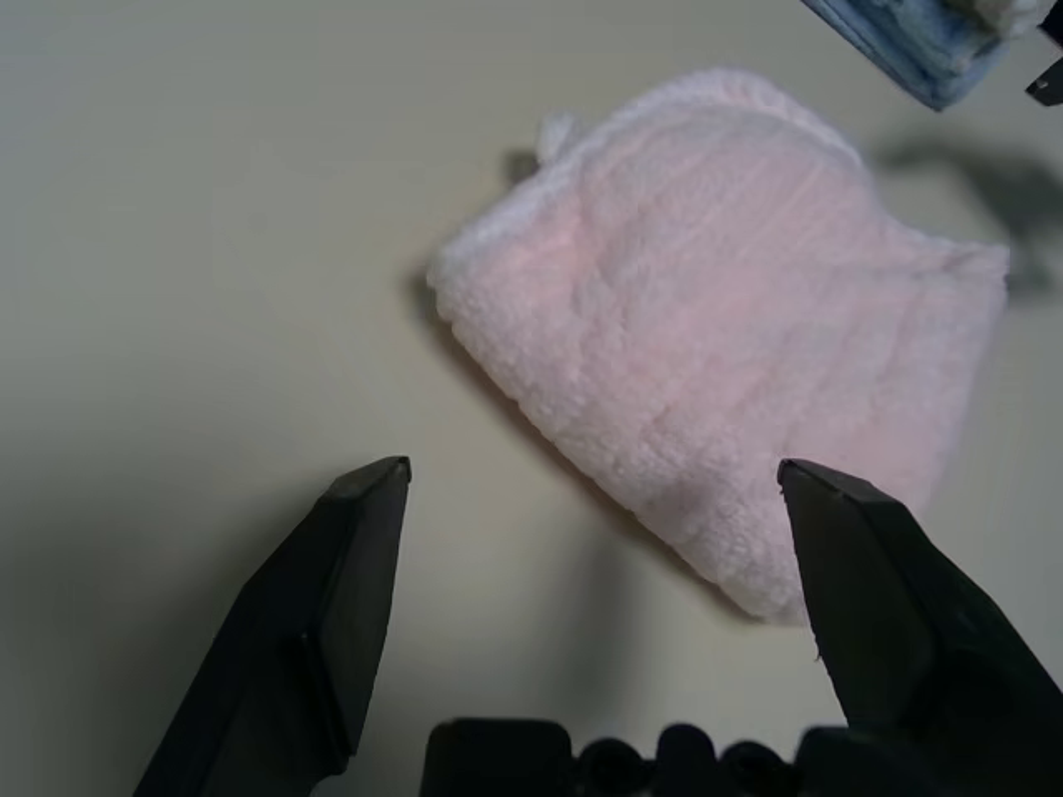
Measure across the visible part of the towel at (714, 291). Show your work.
Actual span ≈ 15.3 cm
Edge pixels: (542, 141), (936, 485)
Span in the image = √((936 - 542)² + (485 - 141)²) = 523 px
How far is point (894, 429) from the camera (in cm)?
17.9
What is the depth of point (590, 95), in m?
0.26
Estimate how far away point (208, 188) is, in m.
0.17
